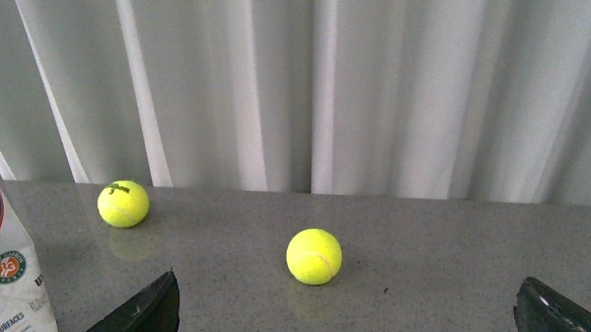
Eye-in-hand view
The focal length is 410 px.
| wrist frame vert delta from the gripper axis to the can | Down 196 millimetres |
| approach-axis distance from fingertips to the can | 160 millimetres |
| the can horizontal side vs hand | Left |
